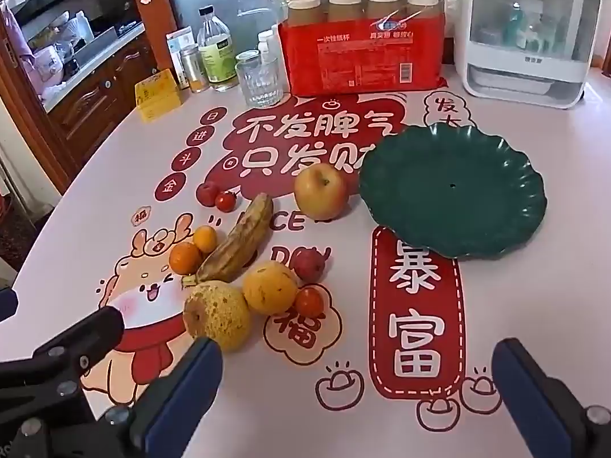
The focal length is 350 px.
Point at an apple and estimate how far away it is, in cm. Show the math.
Position in the image: (322, 192)
Endpoints: (320, 162), (323, 221)
Span in the image = √((323 - 320)² + (221 - 162)²) = 59 px
Physical span ≈ 6.9 cm
Distance = focal length × physical span / span in the image = 350 × 6.9 / 59 = 40.9 cm
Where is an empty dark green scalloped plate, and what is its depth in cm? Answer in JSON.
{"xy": [450, 189], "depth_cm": 43.4}
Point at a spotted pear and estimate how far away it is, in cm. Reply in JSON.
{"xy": [217, 315], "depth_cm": 29.4}
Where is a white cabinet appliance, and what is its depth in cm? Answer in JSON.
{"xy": [527, 32], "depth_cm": 47.2}
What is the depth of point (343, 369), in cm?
31.3
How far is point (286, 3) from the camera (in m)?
0.48
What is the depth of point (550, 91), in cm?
55.2
